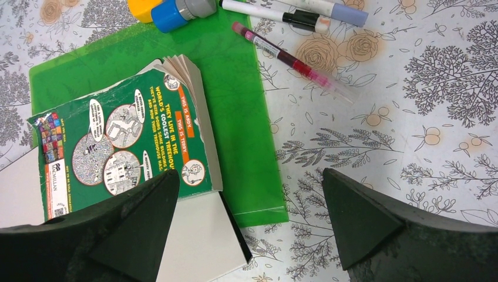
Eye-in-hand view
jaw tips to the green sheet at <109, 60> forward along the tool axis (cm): 19.7
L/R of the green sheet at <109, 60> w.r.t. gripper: left
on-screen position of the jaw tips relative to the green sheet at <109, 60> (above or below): below
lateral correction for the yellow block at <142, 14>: left
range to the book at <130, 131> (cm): 25.0
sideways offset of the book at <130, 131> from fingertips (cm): left 11.9
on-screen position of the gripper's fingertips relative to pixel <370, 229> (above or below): above
